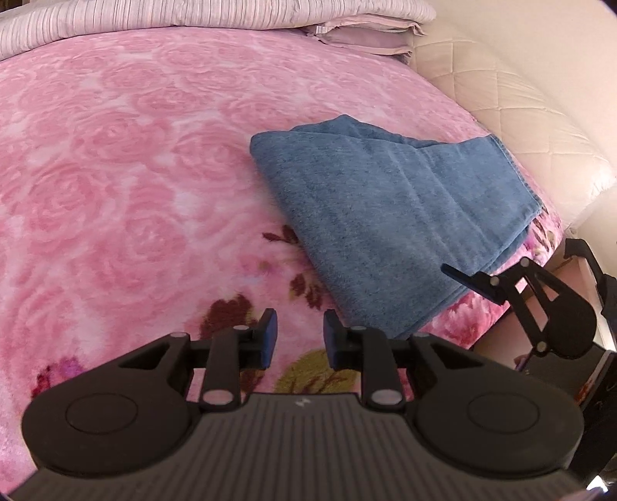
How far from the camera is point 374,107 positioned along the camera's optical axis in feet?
1.641

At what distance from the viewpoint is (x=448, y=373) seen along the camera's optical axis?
0.065 metres

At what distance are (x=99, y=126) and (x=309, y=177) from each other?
25.1cm

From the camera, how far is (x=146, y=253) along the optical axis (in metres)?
0.186

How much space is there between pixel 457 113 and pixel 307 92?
558mm

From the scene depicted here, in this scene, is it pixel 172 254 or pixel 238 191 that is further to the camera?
pixel 238 191

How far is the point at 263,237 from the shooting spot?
0.231 meters

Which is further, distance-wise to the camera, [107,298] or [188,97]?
[188,97]

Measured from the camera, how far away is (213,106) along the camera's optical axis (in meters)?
0.327

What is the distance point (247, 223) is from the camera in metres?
0.233

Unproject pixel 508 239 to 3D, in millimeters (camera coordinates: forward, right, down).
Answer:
(320, 275, -9)

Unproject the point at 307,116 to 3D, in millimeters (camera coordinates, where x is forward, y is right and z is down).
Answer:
(384, 2, -185)

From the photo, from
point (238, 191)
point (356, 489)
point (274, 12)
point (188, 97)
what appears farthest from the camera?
point (274, 12)

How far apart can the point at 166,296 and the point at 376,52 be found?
1.021 meters

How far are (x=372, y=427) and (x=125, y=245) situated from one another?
20.3 centimetres

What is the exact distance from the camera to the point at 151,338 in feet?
0.505

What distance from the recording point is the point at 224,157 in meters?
0.273

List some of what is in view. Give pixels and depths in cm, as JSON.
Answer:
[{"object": "striped quilt", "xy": [192, 15], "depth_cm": 48.2}, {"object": "pink rose blanket", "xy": [115, 173], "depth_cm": 21.6}, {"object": "blue towel", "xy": [390, 215], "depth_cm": 26.9}, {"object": "padded cream headboard", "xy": [520, 115], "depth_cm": 64.6}]
